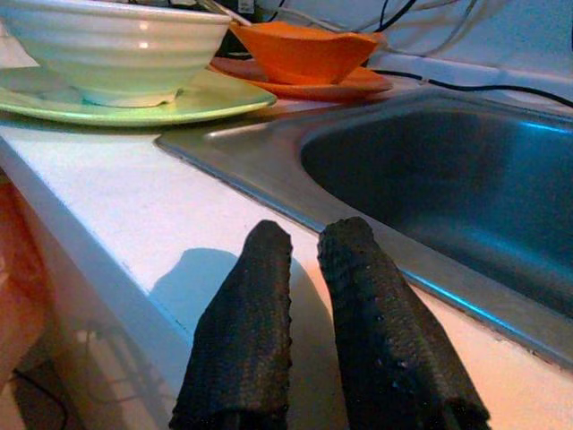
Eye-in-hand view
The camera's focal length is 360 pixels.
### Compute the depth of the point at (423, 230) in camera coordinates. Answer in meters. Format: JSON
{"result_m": 0.416}

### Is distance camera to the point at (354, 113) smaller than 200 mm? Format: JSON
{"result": false}

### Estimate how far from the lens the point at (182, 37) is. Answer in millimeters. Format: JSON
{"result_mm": 216}

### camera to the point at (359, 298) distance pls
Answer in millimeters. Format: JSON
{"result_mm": 69}

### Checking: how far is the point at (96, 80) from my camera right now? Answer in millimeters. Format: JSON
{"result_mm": 221}

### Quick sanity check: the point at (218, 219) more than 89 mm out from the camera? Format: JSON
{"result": true}

